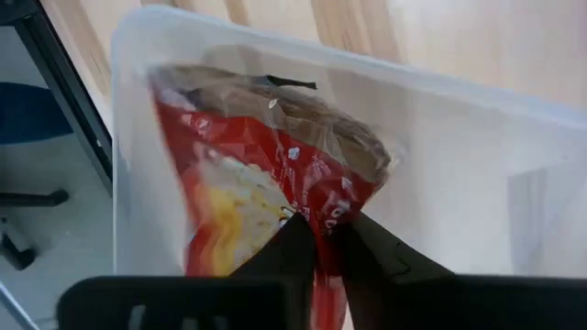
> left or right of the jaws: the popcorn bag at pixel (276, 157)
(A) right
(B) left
B
